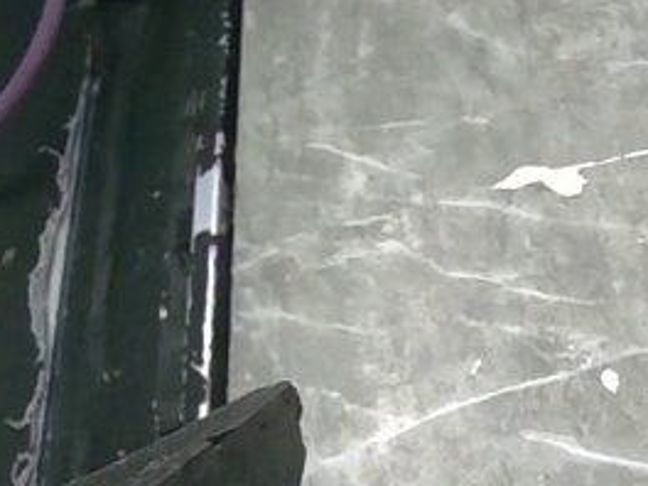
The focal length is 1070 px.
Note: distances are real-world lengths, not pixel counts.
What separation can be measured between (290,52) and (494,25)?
0.09 m

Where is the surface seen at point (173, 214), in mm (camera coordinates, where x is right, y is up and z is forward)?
(-54, 10, 442)

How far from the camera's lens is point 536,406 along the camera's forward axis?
338mm

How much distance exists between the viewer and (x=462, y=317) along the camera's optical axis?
0.37 m

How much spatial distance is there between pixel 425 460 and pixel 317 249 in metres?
0.10

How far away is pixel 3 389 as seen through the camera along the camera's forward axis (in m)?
0.43

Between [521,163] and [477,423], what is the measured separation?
0.10 m

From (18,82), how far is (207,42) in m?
0.08

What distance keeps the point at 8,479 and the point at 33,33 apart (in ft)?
0.70

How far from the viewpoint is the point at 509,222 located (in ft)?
1.24

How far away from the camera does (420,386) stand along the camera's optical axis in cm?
35.9

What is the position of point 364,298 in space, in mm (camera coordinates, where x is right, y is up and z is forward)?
(16, -20, 387)

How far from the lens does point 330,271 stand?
399 millimetres

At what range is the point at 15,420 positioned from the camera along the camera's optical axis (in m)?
0.42

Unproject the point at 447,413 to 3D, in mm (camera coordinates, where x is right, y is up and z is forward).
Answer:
(41, -56, 350)

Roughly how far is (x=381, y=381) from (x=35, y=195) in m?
0.18

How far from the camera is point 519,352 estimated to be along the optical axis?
1.149 feet

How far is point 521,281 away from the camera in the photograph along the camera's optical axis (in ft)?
1.19
